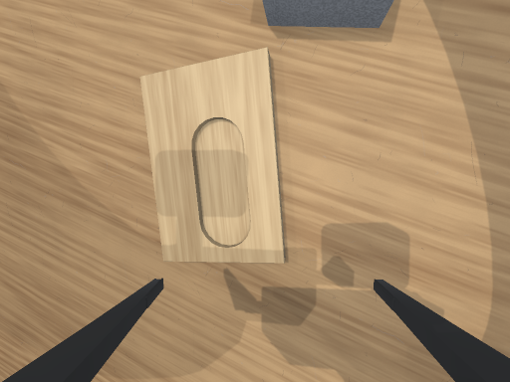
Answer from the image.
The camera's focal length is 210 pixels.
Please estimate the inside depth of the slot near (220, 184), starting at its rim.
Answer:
0.005 m
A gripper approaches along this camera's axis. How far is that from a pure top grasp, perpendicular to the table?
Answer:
14°
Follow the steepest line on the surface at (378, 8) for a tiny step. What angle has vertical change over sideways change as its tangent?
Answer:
90°
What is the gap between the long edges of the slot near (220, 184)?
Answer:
0.041 m
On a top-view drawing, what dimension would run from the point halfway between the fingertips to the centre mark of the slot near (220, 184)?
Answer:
0.064 m
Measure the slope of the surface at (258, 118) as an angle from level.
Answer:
0°
